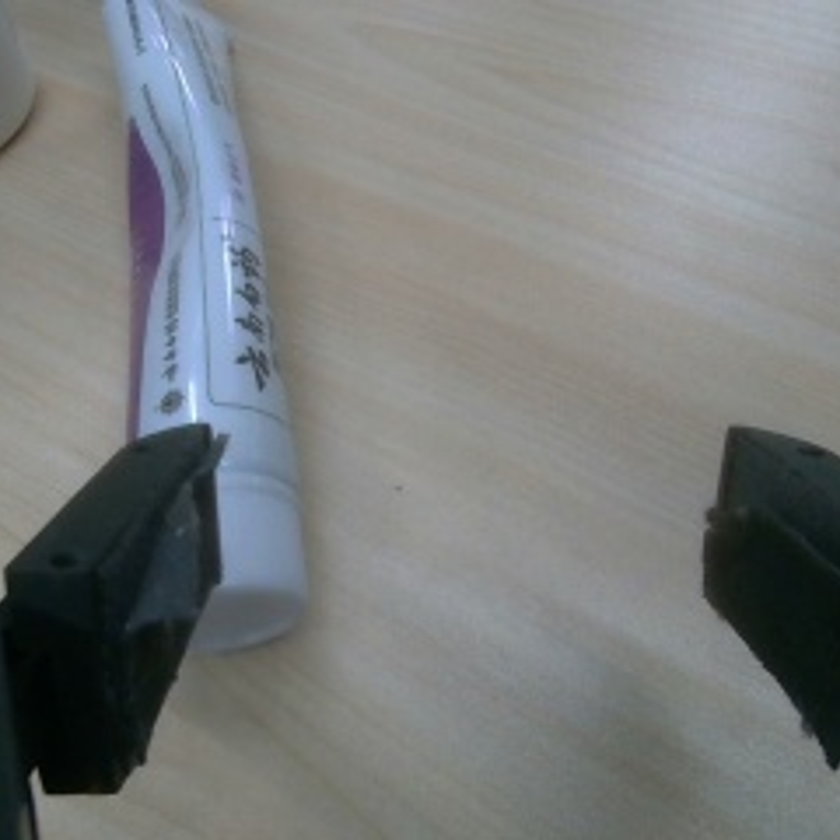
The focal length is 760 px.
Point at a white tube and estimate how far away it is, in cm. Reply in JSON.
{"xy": [208, 379], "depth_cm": 12.6}
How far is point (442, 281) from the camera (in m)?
0.177
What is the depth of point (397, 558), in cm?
14.1
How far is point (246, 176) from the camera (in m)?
0.163
